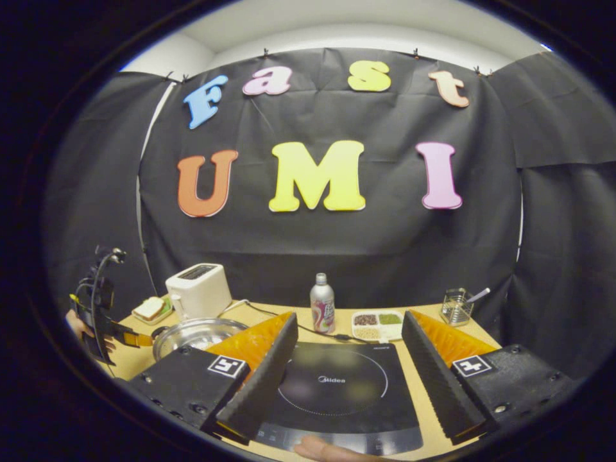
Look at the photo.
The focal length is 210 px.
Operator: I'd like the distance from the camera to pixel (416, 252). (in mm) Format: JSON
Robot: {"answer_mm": 714}
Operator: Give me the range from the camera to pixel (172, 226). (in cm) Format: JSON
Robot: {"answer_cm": 83.9}
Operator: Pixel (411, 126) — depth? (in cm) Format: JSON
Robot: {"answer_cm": 66.9}
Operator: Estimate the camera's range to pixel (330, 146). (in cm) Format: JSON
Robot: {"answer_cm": 74.8}
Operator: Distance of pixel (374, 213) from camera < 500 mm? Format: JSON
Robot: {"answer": false}
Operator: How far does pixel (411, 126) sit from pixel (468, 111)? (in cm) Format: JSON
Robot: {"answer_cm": 33.6}
